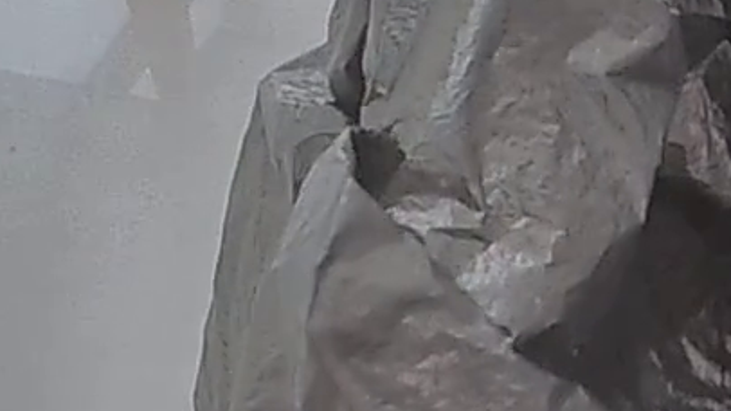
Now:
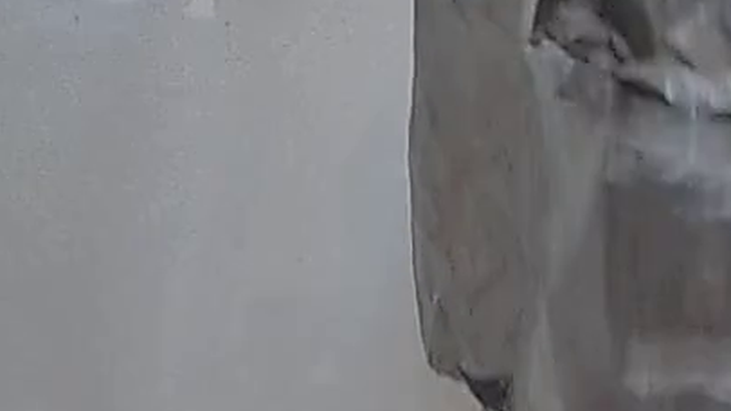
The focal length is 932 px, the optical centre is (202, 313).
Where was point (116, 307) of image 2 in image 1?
out of view
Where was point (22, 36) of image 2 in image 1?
out of view
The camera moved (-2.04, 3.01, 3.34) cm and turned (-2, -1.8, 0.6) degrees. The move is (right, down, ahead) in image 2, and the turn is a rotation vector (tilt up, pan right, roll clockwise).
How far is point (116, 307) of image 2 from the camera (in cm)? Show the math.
In image 1: out of view, so can't triangulate
Estimated depth ≈ 34.2 cm
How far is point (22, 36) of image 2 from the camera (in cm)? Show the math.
In image 1: out of view, so can't triangulate
Estimated depth ≈ 34.9 cm
